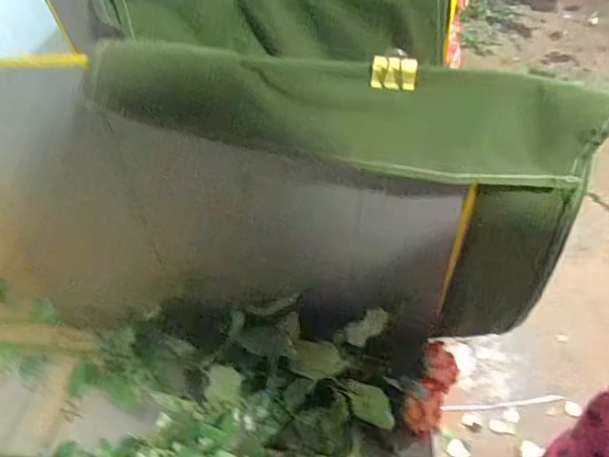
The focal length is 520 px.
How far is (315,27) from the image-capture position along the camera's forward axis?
2.040ft

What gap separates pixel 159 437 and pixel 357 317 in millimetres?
266

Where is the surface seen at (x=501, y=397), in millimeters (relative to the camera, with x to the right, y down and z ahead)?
(524, 452, 1403)

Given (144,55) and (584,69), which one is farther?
(584,69)

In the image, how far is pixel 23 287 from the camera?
742 mm

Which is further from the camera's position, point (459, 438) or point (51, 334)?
point (459, 438)

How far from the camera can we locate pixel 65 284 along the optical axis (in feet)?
2.059

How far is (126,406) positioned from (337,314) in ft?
0.937

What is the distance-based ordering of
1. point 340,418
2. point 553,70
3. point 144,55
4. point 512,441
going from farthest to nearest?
1. point 553,70
2. point 512,441
3. point 340,418
4. point 144,55

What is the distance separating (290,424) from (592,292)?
124.4 centimetres

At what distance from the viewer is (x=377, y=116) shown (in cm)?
41.4

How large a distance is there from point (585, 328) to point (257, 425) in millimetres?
1216

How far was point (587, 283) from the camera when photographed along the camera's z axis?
1.532m

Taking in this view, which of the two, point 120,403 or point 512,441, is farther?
point 512,441

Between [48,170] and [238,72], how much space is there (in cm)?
23.8

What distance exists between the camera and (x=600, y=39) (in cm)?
233.4

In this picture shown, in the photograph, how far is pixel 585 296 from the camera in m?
1.511

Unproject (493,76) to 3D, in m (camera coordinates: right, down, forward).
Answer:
(0.135, -0.108, 0.374)

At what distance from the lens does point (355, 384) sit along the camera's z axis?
549 mm

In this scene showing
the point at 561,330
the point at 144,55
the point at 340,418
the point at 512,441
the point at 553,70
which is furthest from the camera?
the point at 553,70

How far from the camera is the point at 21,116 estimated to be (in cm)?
46.2

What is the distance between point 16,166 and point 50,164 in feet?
0.118

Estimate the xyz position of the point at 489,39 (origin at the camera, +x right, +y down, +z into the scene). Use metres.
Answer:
(0.883, -0.903, 2.517)
